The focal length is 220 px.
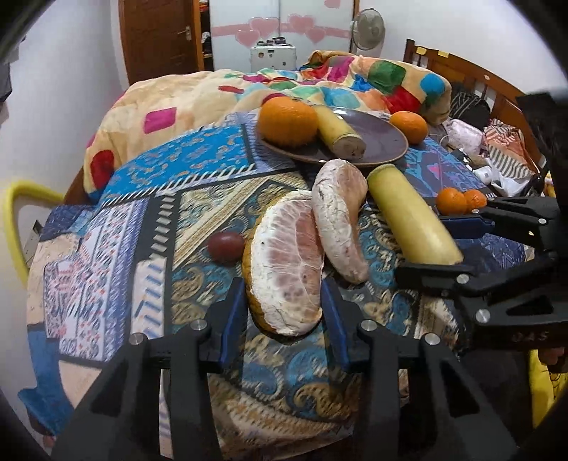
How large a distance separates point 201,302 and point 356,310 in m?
0.09

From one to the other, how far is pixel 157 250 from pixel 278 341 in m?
0.12

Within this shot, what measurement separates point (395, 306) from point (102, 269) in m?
0.22

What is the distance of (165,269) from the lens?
0.14 metres

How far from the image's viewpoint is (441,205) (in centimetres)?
16.6

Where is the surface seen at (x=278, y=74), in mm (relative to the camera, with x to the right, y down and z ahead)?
(-31, -748, 864)

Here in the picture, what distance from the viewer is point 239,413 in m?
0.08

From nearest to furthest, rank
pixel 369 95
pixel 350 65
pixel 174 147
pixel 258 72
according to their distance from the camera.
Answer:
pixel 174 147, pixel 369 95, pixel 350 65, pixel 258 72

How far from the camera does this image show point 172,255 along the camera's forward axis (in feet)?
0.49

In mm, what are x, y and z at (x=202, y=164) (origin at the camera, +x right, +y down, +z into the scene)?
(-95, -74, 230)

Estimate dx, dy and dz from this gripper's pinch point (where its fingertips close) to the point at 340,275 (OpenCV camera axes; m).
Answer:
(0.036, -0.005, 0.003)

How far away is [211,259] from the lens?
0.482 feet

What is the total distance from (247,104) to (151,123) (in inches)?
9.98

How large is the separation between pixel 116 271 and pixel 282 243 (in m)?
0.14

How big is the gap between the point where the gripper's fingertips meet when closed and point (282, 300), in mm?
27

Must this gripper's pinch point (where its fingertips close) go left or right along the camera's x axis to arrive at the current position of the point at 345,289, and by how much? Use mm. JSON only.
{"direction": "right", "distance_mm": 38}

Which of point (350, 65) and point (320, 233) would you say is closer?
point (320, 233)

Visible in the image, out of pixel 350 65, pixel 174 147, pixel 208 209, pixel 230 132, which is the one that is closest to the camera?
pixel 208 209

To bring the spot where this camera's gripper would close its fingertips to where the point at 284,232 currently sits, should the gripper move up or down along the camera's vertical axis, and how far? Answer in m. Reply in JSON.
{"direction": "up", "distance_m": 0.033}

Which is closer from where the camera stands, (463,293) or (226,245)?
(463,293)

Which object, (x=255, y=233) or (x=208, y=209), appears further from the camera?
(x=208, y=209)

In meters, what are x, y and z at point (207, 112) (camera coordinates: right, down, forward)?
(-0.189, -0.284, 0.453)

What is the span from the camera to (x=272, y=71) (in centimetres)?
88.7

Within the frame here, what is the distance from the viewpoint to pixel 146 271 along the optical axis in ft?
0.45

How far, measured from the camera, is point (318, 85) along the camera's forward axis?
575 millimetres

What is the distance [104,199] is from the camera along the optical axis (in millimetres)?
202

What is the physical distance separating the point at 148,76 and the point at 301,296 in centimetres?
280.0
